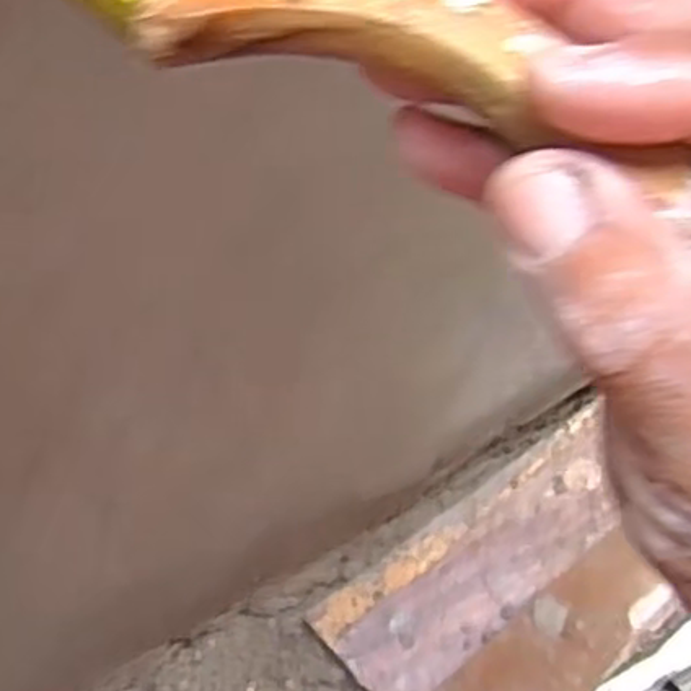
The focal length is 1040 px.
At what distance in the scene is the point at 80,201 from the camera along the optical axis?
1.109 ft

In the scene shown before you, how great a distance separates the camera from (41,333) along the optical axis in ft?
1.254

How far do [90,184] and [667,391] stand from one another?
23.0 cm

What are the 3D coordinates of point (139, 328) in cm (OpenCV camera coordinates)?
(-8.3, -0.7, 41.1)

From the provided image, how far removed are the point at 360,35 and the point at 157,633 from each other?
58.0cm

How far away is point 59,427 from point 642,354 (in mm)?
329

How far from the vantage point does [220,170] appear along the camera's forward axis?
35.8 cm

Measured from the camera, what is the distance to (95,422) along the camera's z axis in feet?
1.474

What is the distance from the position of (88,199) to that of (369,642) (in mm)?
451

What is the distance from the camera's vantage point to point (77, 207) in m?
0.340

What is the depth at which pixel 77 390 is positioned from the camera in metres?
0.422

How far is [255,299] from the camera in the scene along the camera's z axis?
428mm

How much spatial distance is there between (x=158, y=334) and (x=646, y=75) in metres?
0.298

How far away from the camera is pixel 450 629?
71.1 cm

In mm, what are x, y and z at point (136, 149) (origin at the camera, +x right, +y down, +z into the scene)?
(-68, -64, 332)

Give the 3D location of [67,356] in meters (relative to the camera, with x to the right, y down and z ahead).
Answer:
(-0.109, 0.004, 0.400)

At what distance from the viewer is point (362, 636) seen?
70.8 centimetres
